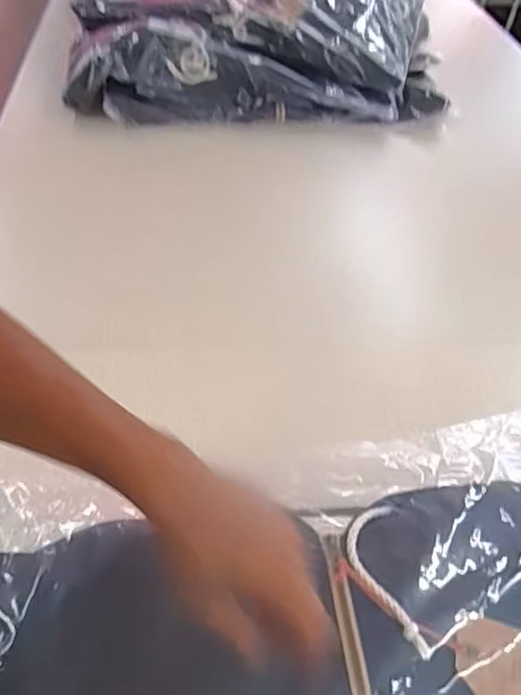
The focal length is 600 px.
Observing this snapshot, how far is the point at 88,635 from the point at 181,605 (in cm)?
7.1

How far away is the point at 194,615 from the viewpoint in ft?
1.486

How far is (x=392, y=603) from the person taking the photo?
0.483 m

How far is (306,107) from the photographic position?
1.113 m

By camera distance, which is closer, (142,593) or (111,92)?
(142,593)

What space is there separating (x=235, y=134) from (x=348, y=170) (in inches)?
9.17

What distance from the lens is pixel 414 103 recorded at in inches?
44.95

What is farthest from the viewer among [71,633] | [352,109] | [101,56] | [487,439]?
[352,109]

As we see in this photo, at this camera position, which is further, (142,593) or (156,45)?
(156,45)

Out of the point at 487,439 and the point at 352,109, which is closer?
the point at 487,439

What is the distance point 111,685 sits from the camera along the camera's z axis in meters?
0.427

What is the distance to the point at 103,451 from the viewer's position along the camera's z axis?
353 mm

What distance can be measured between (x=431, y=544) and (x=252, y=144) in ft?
2.764

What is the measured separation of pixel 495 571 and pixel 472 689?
0.297 feet

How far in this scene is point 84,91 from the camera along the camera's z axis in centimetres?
106.1

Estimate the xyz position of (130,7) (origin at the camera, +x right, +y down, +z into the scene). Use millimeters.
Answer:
(-249, -651, 1106)

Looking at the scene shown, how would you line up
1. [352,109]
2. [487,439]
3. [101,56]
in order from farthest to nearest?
[352,109] → [101,56] → [487,439]

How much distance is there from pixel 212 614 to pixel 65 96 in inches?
38.26

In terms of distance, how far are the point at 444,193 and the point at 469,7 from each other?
36.95 inches

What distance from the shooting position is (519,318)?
1.194 metres

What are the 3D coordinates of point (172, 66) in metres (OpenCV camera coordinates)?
(-0.165, -0.523, 1.082)

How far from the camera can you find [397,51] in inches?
45.76

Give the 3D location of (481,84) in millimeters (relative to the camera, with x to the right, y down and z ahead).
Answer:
(456, -551, 1255)
